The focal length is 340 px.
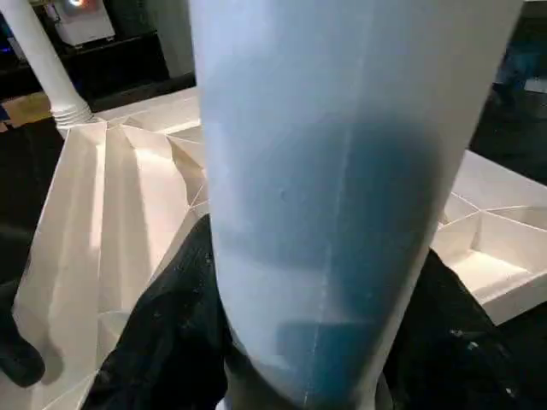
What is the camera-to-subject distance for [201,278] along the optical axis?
72 millimetres

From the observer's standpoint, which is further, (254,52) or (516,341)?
(516,341)

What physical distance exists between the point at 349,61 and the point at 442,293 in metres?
0.05

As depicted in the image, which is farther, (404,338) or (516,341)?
(516,341)

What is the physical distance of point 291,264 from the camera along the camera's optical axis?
0.06m

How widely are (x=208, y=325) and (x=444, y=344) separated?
0.04 m

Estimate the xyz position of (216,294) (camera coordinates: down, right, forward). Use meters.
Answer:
(0.018, -0.011, 0.071)

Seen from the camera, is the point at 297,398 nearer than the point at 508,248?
Yes

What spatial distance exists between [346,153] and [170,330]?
0.142 ft

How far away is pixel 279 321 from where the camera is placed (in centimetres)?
6.2

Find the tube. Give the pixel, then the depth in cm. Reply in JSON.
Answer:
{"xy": [341, 188], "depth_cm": 4.9}

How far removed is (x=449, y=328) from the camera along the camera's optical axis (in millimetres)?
62

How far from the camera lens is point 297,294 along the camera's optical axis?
0.06 m

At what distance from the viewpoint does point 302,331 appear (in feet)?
0.20

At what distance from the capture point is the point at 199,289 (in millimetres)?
69

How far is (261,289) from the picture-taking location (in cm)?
6.1

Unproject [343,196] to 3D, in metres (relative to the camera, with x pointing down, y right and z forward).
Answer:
(-0.002, 0.010, 0.049)

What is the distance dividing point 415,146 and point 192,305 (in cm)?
4.9
